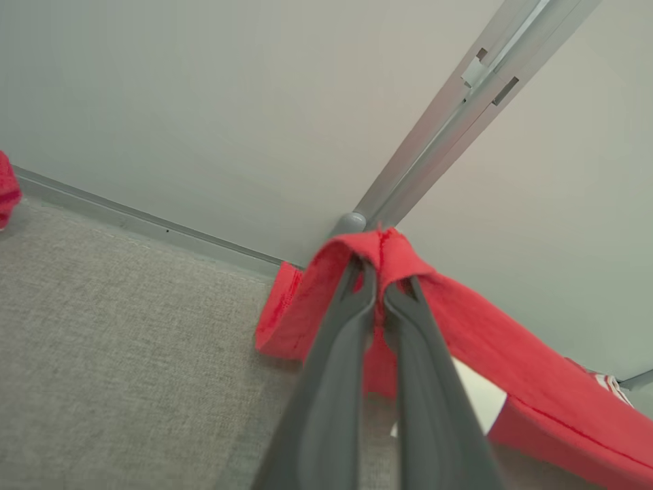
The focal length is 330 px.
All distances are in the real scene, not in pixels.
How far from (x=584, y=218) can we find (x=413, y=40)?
0.355 m

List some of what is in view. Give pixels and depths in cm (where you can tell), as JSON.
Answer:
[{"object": "garment", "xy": [544, 402]}, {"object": "metal rail", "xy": [449, 128], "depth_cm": 38.0}, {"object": "wall", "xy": [205, 102], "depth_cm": 39.4}]

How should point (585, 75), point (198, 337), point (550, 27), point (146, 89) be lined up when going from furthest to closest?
point (146, 89) > point (585, 75) > point (550, 27) > point (198, 337)

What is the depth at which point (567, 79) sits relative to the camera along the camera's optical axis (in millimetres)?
322

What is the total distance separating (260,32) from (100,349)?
32.0 centimetres

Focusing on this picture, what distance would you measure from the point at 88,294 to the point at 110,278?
0.043ft

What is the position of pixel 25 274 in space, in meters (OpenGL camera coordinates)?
(-0.131, -0.013, -0.156)

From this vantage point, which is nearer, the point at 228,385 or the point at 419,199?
the point at 228,385

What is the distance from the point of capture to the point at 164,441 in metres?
0.134

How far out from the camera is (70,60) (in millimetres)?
377

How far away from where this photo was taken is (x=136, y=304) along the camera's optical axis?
6.61 inches

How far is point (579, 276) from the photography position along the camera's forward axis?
521 mm

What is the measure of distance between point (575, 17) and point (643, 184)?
0.258 metres

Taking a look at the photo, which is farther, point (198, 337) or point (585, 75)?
point (585, 75)

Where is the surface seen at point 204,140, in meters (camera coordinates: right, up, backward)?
(-0.150, 0.130, -0.428)

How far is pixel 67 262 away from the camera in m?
0.170

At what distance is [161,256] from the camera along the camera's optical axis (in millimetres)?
196

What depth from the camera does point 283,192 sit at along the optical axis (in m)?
0.469
